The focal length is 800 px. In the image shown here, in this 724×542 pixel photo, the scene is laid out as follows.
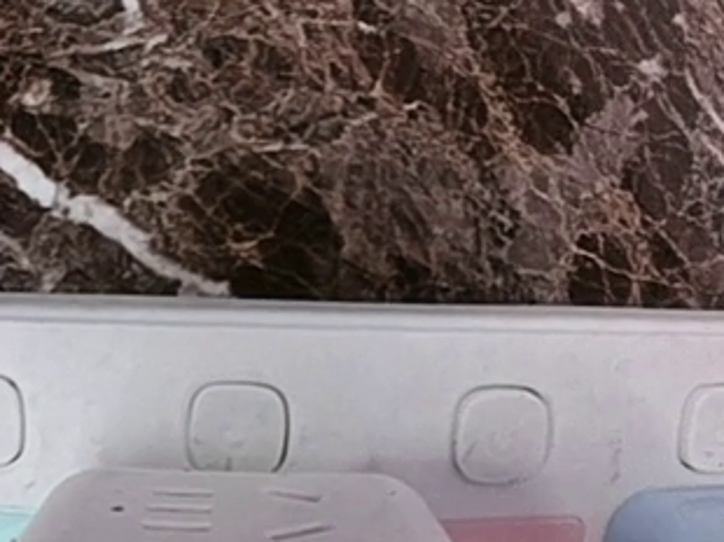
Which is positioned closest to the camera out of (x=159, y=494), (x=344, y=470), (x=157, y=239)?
(x=159, y=494)

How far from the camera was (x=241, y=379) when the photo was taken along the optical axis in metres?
0.119

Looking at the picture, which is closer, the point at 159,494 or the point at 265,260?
the point at 159,494

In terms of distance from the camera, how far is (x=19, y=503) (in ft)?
0.374

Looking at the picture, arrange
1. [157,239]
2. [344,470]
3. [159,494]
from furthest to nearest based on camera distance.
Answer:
1. [157,239]
2. [344,470]
3. [159,494]

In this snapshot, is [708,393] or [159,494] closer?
[159,494]

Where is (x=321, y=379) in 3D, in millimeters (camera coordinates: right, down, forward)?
(-6, 16, 121)

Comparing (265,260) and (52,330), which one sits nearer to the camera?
(52,330)

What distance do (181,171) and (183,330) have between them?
4.0 cm

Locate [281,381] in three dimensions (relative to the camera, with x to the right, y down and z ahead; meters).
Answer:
(-0.012, 0.017, 0.120)

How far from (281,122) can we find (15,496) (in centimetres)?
8.2

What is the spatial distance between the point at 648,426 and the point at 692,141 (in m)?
0.066

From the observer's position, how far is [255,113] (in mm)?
148

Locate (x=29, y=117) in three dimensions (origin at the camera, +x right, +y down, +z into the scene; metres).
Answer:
(-0.063, -0.030, 0.142)

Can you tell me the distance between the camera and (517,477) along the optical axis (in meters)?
0.126

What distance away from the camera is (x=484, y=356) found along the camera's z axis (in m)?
0.125

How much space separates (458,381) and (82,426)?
0.059 metres

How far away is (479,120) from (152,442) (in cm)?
8.6

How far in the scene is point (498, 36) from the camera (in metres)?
0.154

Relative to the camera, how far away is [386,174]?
152 millimetres

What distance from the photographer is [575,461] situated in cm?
12.7

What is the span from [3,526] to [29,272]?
0.051 m

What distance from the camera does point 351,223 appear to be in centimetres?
15.1
